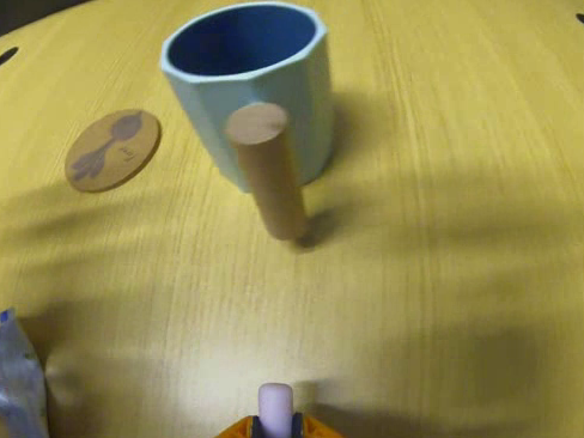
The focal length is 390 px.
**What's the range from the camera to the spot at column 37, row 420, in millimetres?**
It's 156 mm away.

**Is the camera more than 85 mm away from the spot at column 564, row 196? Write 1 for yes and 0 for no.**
1

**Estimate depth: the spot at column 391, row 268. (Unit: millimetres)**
Maybe 196 mm.

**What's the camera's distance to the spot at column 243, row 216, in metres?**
I'd say 0.23 m.

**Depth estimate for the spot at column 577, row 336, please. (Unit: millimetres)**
Somewhere near 159 mm.

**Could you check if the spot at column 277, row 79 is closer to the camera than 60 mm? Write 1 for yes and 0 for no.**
0

